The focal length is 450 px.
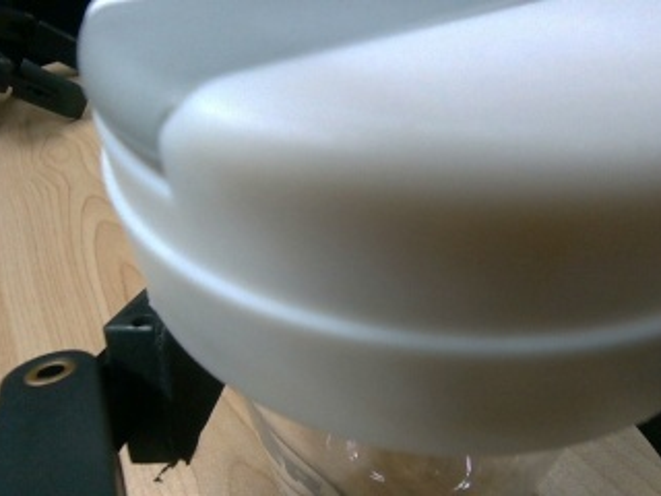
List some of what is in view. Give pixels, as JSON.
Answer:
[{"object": "white lid", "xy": [461, 207]}]

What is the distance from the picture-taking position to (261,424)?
0.421 ft

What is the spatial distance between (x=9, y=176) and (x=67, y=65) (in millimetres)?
159

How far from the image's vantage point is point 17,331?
184mm

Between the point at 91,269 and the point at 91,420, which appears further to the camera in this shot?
the point at 91,269

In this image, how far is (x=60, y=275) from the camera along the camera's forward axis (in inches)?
8.04

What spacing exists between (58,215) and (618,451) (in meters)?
0.260

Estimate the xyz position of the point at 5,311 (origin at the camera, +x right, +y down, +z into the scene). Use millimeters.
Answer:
(-134, 26, 194)

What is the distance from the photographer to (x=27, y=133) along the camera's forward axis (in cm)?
31.7

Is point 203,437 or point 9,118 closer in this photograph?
point 203,437

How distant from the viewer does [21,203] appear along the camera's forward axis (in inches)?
9.96

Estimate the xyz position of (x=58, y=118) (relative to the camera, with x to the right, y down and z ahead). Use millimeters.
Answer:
(-190, -91, 327)

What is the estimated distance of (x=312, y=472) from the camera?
0.352 ft

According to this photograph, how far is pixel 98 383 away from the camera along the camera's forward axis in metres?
0.065

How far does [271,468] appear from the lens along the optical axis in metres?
0.113

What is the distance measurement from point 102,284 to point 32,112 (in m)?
0.220

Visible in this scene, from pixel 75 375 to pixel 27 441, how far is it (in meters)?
0.013

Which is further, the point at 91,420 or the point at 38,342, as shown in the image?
the point at 38,342
